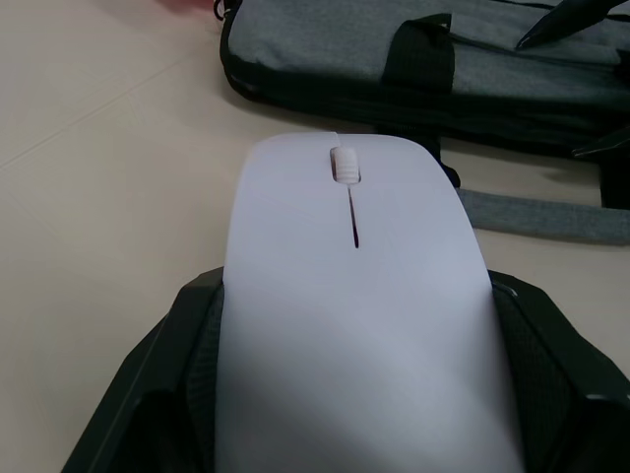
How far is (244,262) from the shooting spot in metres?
0.081

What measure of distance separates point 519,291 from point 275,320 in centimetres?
5.0

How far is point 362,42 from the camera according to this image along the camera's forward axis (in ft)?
0.714

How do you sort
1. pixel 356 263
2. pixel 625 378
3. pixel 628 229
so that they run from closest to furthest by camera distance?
pixel 625 378 → pixel 356 263 → pixel 628 229

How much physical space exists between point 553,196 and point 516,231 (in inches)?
1.68

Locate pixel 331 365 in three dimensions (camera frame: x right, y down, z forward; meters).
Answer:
(0.003, 0.024, 0.070)

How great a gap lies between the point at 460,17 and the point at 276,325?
0.236 meters

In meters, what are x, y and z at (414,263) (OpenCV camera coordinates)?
(0.021, 0.006, 0.082)

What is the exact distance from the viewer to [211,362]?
0.228ft

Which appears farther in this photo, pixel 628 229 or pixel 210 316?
pixel 628 229

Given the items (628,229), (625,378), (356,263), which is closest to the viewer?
(625,378)

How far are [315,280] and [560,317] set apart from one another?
0.151 feet

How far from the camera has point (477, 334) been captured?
0.248 ft

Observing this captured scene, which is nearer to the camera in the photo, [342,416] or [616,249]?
[342,416]

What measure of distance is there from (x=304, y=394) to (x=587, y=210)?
21.0cm

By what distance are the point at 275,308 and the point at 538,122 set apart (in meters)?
0.210

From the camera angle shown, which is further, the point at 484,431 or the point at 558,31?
the point at 558,31

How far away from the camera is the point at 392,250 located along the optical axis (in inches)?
3.27

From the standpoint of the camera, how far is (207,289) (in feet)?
0.259

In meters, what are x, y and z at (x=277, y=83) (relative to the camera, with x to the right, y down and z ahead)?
(-0.021, -0.086, 0.218)

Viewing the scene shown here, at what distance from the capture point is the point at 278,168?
10.1 cm

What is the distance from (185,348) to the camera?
0.207ft

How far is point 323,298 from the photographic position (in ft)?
0.247
